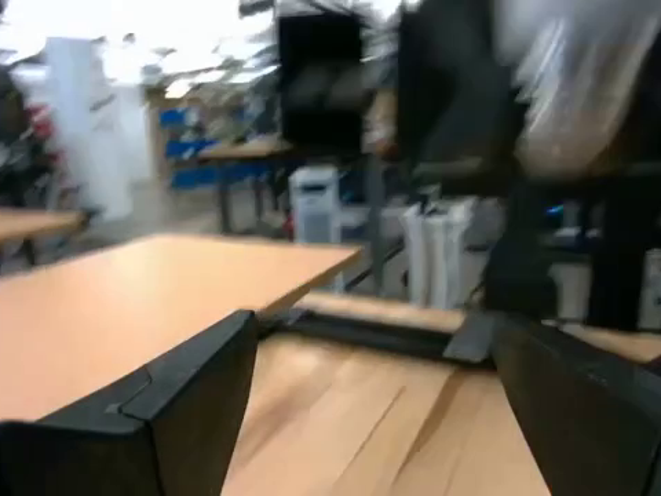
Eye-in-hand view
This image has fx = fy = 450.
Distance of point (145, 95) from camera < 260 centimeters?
No.
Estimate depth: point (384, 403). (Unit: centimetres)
52.7
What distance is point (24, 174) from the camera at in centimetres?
235.8
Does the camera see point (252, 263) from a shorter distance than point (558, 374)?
No.
